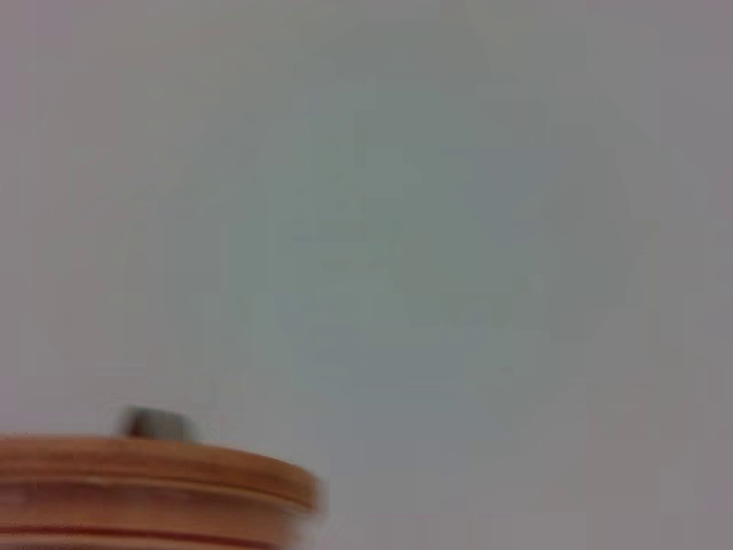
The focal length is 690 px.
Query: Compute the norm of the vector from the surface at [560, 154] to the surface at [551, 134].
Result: Roughly 1.5 cm.
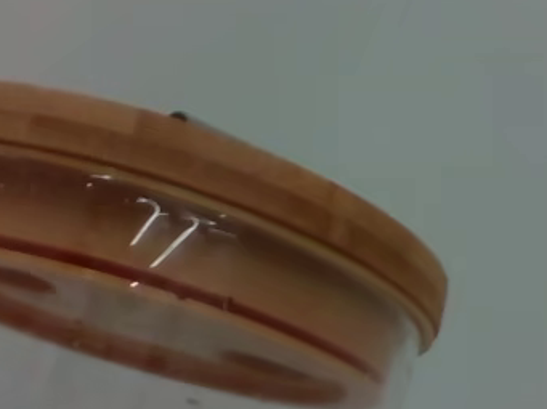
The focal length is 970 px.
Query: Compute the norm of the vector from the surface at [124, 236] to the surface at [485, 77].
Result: Roughly 22.6 cm.
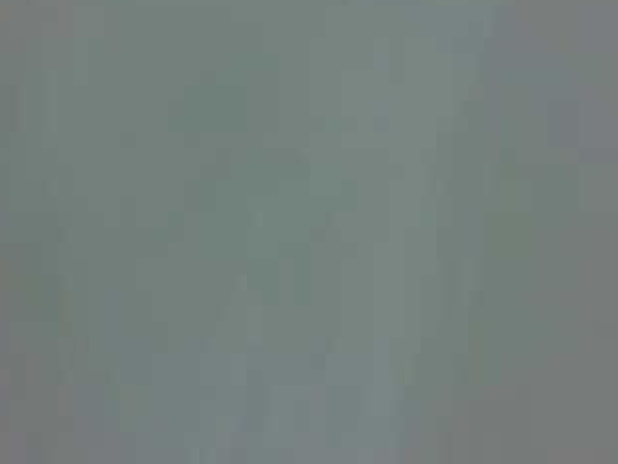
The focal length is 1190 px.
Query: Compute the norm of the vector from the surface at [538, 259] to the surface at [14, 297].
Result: Roughly 20.1 cm.
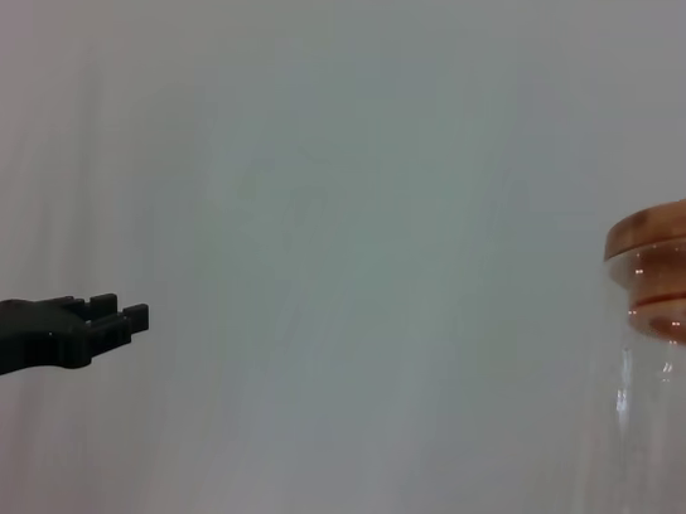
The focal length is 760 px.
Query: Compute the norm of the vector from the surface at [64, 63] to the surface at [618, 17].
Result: Roughly 37.8 cm.
